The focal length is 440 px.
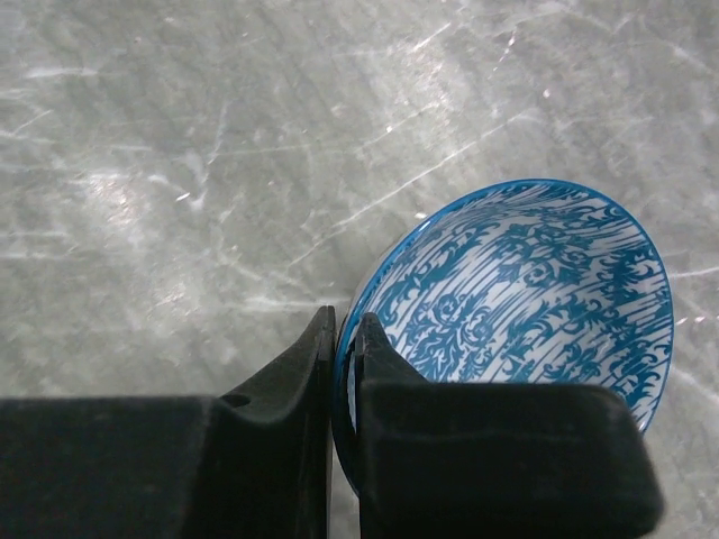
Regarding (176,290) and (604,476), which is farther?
(176,290)

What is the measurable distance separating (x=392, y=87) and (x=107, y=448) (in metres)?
0.179

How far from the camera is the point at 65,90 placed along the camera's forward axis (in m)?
0.175

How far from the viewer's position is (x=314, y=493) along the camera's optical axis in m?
0.093

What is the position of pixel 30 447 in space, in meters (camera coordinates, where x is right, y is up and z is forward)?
(-0.024, -0.013, 0.031)

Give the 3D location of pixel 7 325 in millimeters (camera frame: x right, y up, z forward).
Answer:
(-148, -24, 179)

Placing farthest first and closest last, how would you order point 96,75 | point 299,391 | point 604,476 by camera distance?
point 96,75
point 299,391
point 604,476

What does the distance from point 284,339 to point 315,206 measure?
0.190 feet

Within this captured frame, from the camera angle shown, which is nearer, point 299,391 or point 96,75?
point 299,391

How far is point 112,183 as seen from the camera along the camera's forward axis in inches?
7.04

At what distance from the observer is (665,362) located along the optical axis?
15.5 centimetres

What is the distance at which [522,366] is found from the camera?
0.170m

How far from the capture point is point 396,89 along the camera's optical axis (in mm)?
184

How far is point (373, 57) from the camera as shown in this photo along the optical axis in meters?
0.183

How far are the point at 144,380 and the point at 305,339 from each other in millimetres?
110

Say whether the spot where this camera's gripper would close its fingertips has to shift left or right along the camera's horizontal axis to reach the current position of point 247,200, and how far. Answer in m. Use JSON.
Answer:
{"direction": "left", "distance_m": 0.047}

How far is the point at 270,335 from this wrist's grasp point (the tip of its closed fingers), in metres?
0.055

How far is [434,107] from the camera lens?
0.186 metres

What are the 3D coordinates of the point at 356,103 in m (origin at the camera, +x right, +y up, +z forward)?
(-0.005, 0.068, 0.184)

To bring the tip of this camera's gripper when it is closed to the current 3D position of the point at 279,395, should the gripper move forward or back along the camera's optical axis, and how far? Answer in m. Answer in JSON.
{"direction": "back", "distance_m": 0.072}

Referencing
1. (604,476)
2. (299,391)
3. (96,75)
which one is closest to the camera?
(604,476)

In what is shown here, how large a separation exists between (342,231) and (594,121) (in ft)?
0.395

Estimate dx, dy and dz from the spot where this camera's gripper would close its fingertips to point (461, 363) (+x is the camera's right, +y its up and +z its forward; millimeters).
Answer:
(39, -20, 18)

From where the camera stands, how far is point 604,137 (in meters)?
0.192

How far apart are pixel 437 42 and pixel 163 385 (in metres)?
0.185

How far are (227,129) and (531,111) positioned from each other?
129 millimetres
